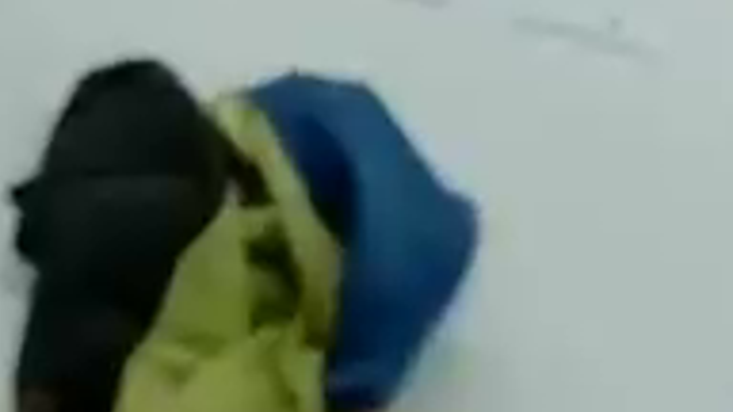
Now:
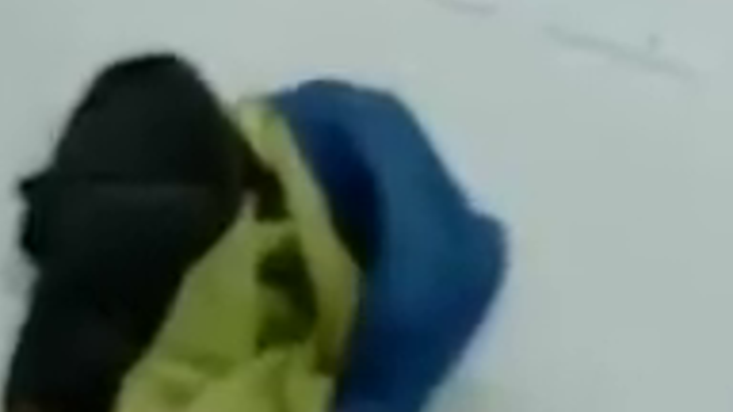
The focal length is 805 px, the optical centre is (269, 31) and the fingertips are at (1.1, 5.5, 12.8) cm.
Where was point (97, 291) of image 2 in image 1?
[97, 284]
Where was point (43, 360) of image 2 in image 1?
[50, 350]
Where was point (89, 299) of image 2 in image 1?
[91, 291]
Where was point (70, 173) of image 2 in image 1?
[61, 174]
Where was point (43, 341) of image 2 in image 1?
[49, 333]
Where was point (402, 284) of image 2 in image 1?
[381, 260]
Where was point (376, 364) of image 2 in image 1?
[361, 335]
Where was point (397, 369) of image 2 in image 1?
[380, 339]
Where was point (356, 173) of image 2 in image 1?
[334, 160]
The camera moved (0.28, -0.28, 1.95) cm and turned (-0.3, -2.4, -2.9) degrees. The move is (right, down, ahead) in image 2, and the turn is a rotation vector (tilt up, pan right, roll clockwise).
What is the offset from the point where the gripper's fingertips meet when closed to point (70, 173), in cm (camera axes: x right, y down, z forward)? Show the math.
In image 1: (61, 174)
Lens distortion: too large to triangulate
Estimated depth: about 33.2 cm
Right of the camera: about -8.5 cm
Down from the camera: about 6.1 cm
Offset = (right, down, depth) - fingertips = (-8.5, 6.1, 33.2) - (1.1, 5.5, 12.8) = (-9.6, 0.6, 20.4) cm
Between the fingers? no
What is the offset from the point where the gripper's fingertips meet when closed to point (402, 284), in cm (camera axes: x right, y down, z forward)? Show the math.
In image 1: (381, 260)
Lens distortion: too large to triangulate
Estimated depth: about 24.3 cm
Right of the camera: about 4.2 cm
Down from the camera: about 8.0 cm
Offset = (right, down, depth) - fingertips = (4.2, 8.0, 24.3) - (1.1, 5.5, 12.8) = (3.1, 2.5, 11.5) cm
Between the fingers? no
